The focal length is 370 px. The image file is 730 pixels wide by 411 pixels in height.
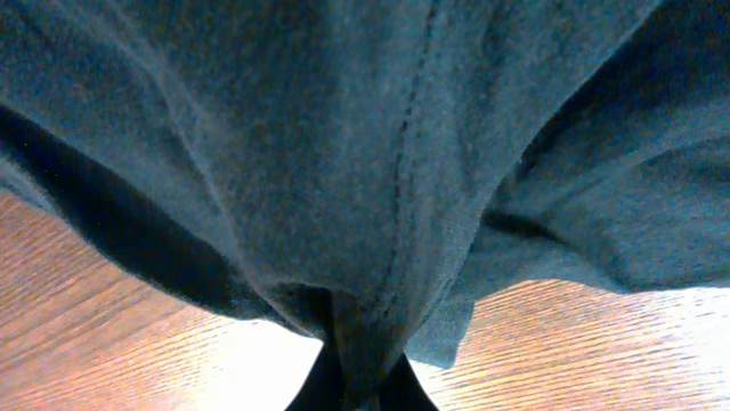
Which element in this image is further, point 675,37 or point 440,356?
point 440,356

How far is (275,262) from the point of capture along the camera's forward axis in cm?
9.8

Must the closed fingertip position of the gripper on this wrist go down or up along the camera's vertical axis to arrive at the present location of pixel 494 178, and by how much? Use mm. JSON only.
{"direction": "up", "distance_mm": 40}

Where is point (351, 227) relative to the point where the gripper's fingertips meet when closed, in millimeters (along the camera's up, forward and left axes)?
(28, 0, 3)

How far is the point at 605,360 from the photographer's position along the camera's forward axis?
114 mm

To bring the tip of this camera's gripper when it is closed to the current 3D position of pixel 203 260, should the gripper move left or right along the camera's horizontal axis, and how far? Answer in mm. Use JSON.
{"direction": "left", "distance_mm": 54}

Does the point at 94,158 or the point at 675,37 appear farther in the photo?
the point at 94,158

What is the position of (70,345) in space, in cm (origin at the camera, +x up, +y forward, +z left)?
(-6.3, 16.6, 13.4)

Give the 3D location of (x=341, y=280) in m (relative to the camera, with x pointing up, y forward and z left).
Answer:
(-0.019, 0.097, 0.006)

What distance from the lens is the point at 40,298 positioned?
0.515 ft

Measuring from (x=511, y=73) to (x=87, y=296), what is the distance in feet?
0.573

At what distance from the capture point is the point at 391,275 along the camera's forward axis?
0.096 meters

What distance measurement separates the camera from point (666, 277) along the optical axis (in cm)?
9.2

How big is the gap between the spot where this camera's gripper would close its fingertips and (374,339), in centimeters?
1.6

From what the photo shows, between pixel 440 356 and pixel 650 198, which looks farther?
pixel 440 356

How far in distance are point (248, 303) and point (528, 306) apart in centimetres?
9.0

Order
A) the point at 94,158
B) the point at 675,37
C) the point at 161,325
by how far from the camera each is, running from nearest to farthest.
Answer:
1. the point at 675,37
2. the point at 94,158
3. the point at 161,325

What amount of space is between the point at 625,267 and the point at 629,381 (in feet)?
0.160

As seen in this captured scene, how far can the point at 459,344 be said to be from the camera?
0.386 feet

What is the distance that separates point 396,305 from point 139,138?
8.6 cm

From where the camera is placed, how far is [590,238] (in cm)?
9.1

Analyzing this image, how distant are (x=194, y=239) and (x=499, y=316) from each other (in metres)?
0.102

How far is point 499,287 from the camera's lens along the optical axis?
10.4 cm

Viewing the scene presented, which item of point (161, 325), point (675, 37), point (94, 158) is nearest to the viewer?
point (675, 37)

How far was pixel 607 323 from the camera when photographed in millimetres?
109

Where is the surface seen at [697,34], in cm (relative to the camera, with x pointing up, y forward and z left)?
(3.4, 7.3, -6.6)

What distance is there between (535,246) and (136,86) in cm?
11.4
